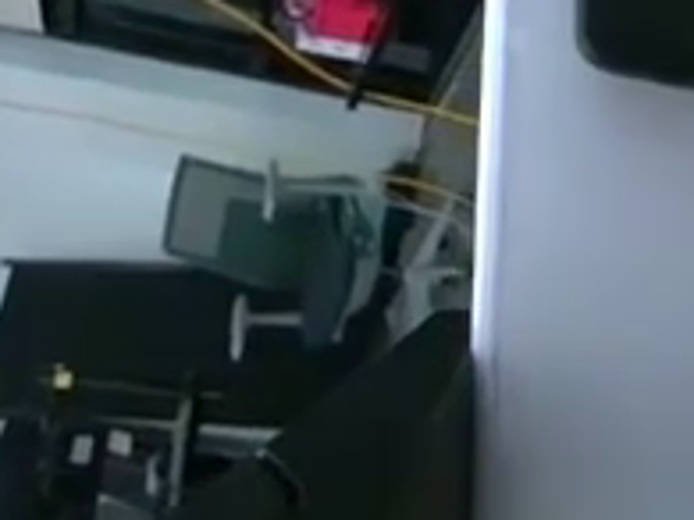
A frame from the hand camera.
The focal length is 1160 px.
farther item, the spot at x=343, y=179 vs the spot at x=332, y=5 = spot at x=343, y=179
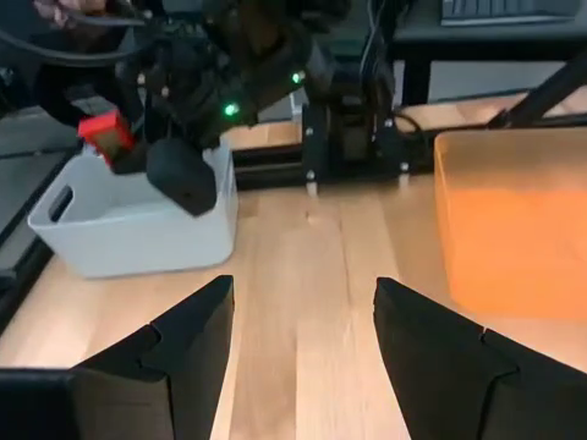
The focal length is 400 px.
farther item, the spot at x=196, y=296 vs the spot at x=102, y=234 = spot at x=102, y=234
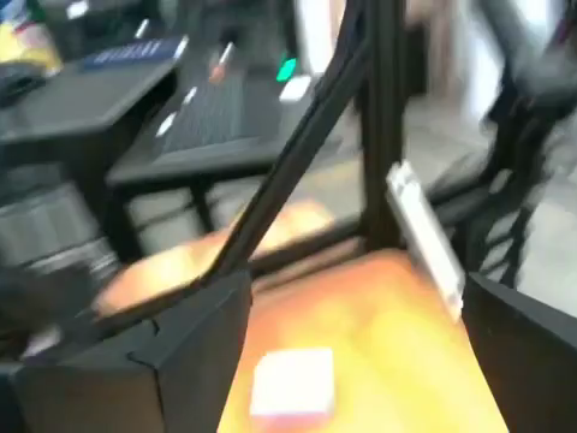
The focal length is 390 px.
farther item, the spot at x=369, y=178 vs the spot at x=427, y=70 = spot at x=427, y=70
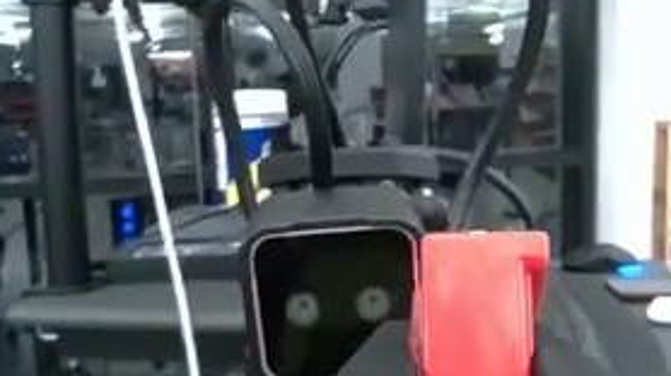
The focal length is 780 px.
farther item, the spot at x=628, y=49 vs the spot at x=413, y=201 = spot at x=628, y=49
